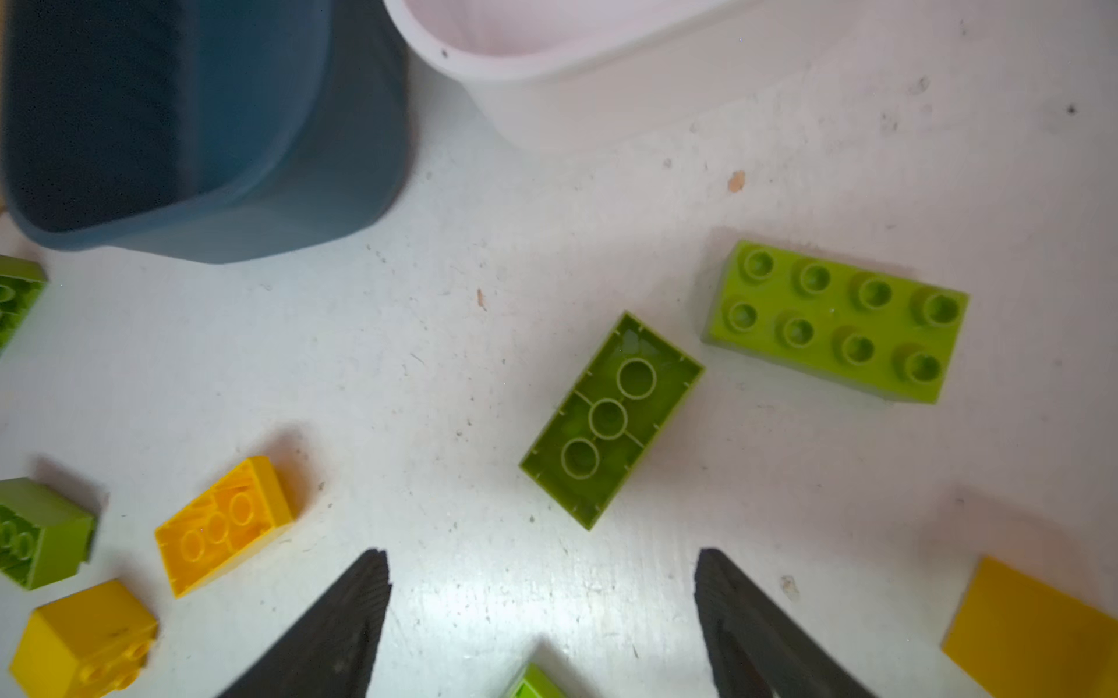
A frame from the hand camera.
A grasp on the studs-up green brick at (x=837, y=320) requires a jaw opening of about 1.3 inches.
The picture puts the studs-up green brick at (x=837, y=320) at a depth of 4.7 inches.
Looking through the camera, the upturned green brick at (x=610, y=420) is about 5.4 inches away.
